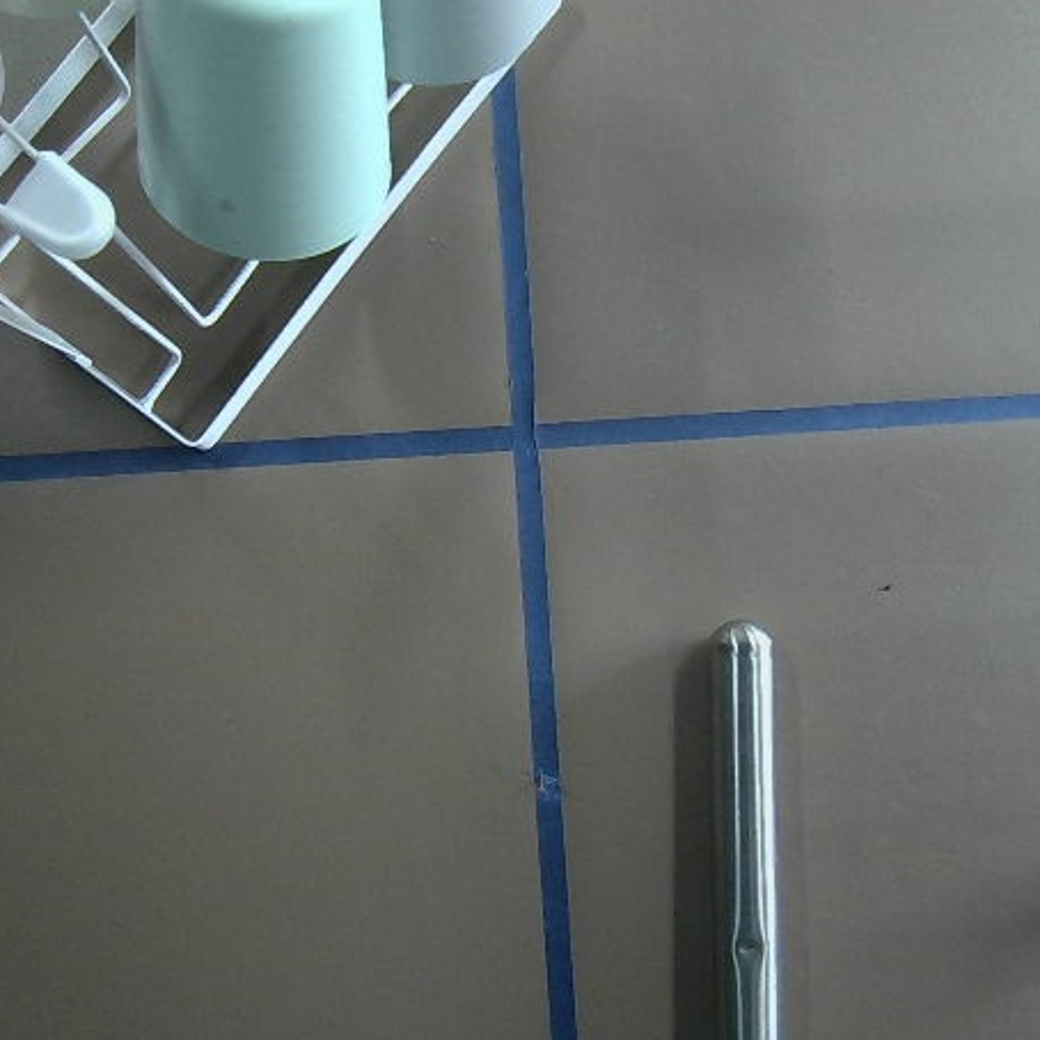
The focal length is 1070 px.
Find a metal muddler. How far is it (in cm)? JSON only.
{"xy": [750, 892], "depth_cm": 38.8}
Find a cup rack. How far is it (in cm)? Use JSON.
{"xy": [188, 365], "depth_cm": 40.6}
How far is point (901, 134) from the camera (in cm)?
41.5
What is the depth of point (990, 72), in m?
0.417
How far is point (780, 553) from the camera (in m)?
0.411
